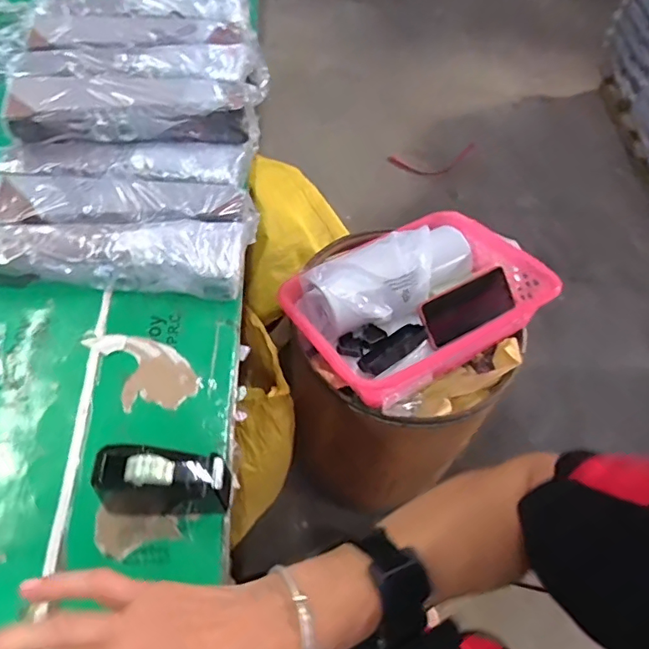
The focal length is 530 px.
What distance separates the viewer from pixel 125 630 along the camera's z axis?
26.5cm

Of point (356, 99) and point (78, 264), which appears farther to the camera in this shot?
point (356, 99)

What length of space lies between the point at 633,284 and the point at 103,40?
47.54 inches

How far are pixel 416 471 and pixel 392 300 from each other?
325 mm

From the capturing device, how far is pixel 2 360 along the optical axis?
54.5cm

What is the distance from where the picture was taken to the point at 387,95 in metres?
1.936

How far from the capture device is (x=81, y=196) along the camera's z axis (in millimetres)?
623

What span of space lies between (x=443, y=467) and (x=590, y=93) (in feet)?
4.701

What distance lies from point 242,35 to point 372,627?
761mm

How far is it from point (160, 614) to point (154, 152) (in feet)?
1.834

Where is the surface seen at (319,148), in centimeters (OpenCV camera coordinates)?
(-2.7, -70.5, 215.5)

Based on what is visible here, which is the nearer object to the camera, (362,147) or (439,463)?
(439,463)

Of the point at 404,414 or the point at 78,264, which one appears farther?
the point at 404,414

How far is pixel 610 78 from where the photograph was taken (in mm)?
1641

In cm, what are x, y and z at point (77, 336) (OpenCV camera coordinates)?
(-27.8, 1.4, 57.5)

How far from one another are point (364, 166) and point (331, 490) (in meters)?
1.461

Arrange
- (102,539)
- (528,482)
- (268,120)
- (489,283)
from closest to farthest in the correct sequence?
(528,482), (102,539), (489,283), (268,120)

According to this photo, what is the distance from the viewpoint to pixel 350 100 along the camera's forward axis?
202.0cm

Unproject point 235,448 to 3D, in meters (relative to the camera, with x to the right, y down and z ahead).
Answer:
(-0.089, 0.124, 0.514)

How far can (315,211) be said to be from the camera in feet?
3.520

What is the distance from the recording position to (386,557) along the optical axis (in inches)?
13.12

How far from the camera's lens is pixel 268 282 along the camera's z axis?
998mm

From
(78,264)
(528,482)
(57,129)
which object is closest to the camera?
(528,482)
